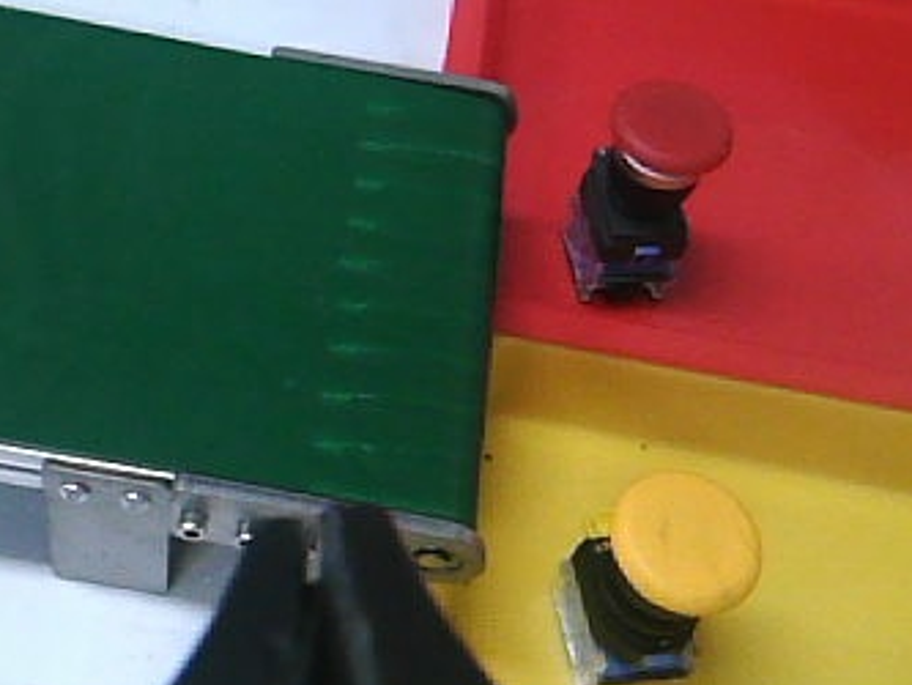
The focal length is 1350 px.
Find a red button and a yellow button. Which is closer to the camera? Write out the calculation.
Red button: at (666, 124), depth ~ 41.1 cm
Yellow button: at (686, 541), depth ~ 33.5 cm
Compare the depths: 33.5 < 41.1
Answer: yellow button
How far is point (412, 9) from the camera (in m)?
0.54
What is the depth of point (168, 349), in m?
0.36
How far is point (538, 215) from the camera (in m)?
0.48
